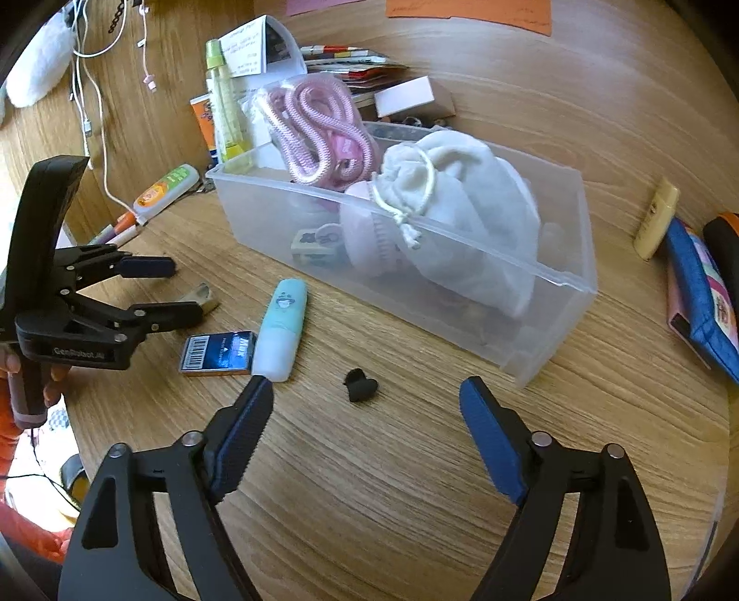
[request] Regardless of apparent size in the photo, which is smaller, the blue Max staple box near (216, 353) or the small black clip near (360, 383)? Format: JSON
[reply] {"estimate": "small black clip"}
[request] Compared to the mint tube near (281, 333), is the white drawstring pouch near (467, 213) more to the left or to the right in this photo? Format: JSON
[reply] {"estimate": "right"}
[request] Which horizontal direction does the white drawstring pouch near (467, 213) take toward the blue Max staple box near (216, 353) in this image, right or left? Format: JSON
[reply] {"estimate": "left"}
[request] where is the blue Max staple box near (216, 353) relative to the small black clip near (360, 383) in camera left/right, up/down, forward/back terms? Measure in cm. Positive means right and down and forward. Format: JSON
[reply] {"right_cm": -8.6, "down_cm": -1.0, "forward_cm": 1.4}
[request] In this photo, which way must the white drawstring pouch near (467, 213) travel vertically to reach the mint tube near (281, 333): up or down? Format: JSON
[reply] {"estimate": "down"}
